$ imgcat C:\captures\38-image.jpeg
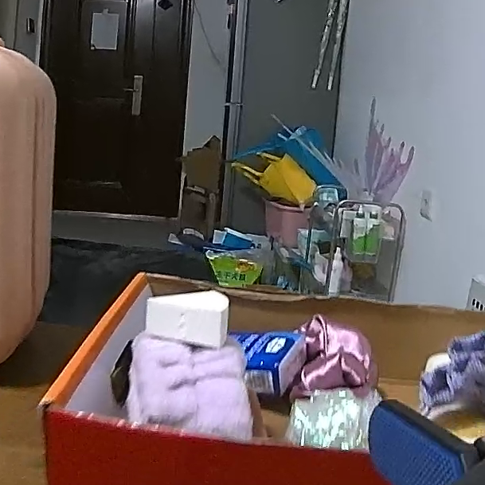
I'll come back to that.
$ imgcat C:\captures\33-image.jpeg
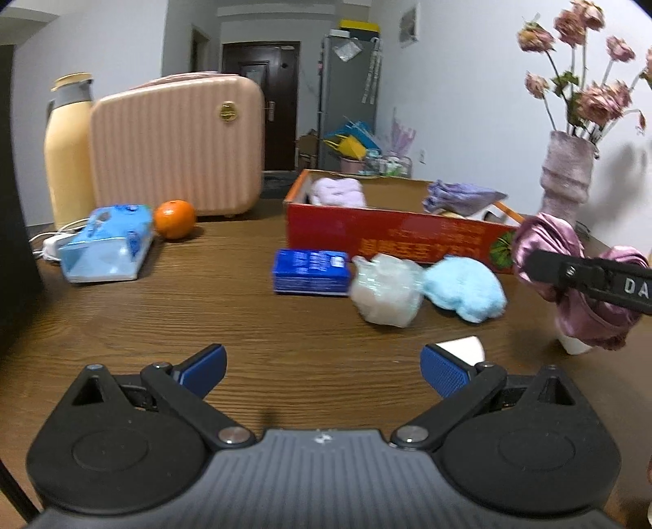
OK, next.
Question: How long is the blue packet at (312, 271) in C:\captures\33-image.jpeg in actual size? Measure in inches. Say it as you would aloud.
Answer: Three inches.

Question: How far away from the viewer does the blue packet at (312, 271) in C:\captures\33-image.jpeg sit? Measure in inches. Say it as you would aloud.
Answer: Eleven inches.

